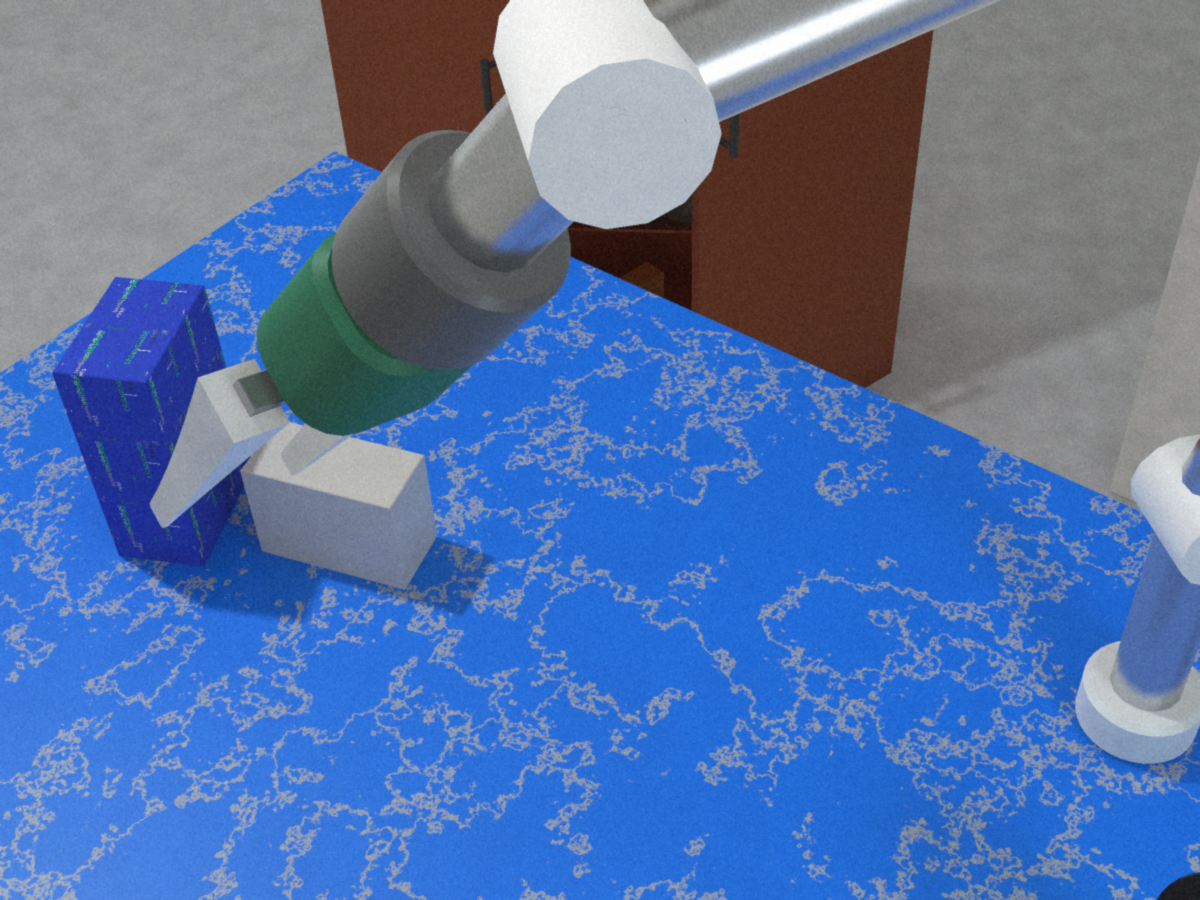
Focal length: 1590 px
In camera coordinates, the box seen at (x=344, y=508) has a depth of 102.6 centimeters.
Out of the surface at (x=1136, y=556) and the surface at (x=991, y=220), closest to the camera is the surface at (x=1136, y=556).
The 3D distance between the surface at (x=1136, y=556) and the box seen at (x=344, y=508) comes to 52.5 centimeters.
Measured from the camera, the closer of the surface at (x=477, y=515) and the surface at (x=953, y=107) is the surface at (x=477, y=515).
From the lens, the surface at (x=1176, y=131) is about 300.9 centimeters away.
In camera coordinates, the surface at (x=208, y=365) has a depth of 105.4 centimeters.
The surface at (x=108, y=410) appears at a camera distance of 99.1 centimeters.
